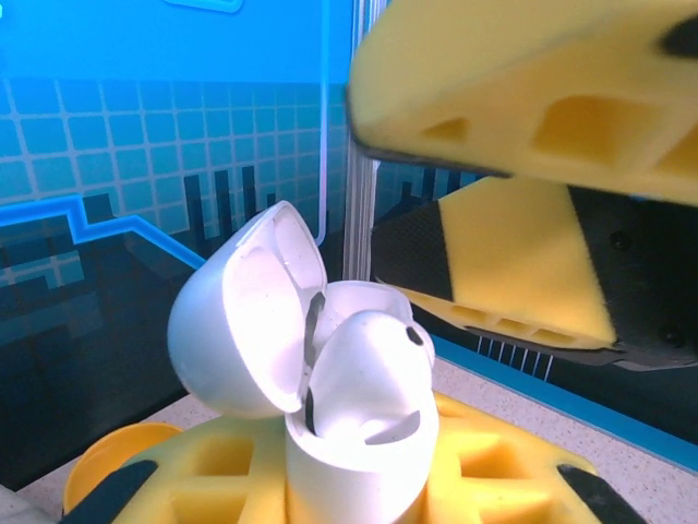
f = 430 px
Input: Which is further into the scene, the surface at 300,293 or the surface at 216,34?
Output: surface at 216,34
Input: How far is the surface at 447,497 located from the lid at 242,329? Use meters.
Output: 0.033
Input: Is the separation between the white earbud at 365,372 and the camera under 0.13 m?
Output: yes
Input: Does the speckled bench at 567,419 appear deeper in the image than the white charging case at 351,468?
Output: yes
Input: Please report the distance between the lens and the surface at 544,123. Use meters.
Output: 0.049
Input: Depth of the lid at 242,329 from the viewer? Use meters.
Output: 0.047
